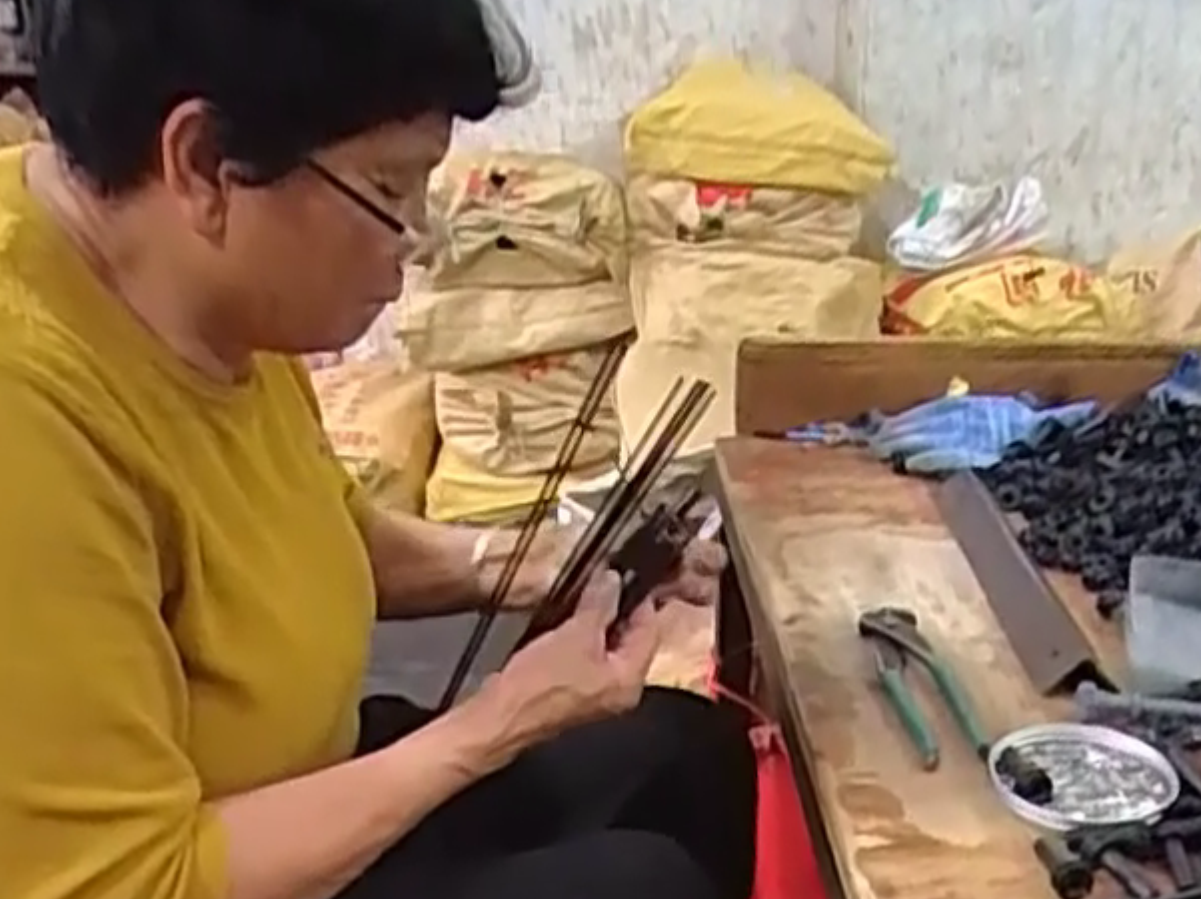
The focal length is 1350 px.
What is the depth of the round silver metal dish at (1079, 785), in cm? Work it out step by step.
Edges: (993, 786), (1173, 767)
True span ≈ 9.3 cm
Span in the image = √((1173 - 993)² + (786 - 767)²) = 181 px
Distance = focal length · true span / span in the image = 1350 · 9.3 / 181 = 69.4 cm
